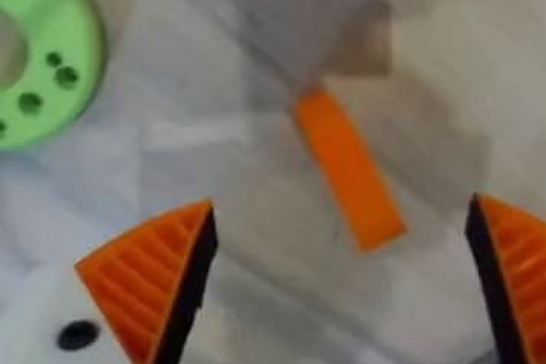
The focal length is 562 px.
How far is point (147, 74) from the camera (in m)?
0.26
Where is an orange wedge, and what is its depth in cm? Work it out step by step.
Pixel: (350, 172)
Edges: (326, 179), (370, 156)
Apparent span = sqrt((370 - 326)^2 + (179 - 156)^2) = 50 px
Actual span ≈ 1.9 cm
Depth = focal length * actual span / apparent span = 562 * 1.9 / 50 = 21.4 cm
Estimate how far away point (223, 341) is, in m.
0.32
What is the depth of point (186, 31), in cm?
25.6
